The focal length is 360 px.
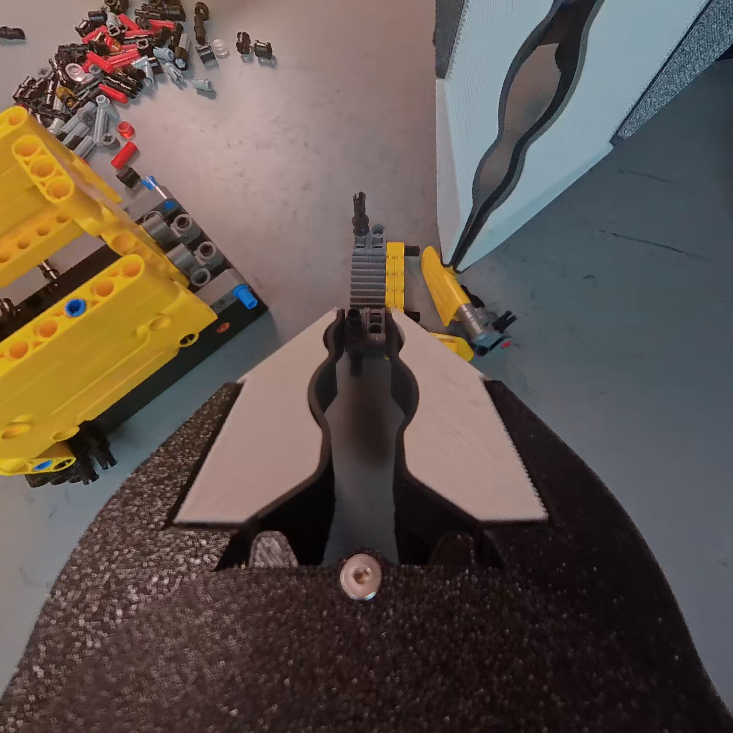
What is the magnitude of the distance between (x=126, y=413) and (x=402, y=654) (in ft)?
0.486

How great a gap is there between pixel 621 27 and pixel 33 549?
0.267m

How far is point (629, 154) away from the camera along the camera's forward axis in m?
0.175

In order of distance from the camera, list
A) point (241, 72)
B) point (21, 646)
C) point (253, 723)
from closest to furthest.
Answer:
point (253, 723) → point (21, 646) → point (241, 72)

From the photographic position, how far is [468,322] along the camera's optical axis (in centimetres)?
14.1

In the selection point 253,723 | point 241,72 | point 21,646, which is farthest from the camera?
point 241,72

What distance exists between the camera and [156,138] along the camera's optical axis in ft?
0.608

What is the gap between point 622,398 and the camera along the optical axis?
0.152m

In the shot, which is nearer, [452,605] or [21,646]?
[452,605]

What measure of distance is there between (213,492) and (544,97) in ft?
0.788

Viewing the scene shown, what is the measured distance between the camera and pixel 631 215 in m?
0.169

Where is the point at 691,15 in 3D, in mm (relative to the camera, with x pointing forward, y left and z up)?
(89, -87, 94)

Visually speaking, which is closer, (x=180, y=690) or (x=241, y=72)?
(x=180, y=690)

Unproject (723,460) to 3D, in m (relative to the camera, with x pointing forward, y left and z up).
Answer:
(0.145, -0.146, -0.038)

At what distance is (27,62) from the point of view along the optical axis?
19.8cm

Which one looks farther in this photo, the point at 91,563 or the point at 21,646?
the point at 21,646

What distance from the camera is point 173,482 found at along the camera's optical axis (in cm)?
7.1

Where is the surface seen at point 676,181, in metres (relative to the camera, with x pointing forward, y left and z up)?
(0.171, -0.155, 0.093)

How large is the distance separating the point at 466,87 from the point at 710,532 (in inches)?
7.34

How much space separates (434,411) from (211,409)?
0.177ft

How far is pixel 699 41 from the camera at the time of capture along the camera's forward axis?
9.2 cm

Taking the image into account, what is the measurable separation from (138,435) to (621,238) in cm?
23.8

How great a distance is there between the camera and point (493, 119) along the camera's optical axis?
11.2 cm
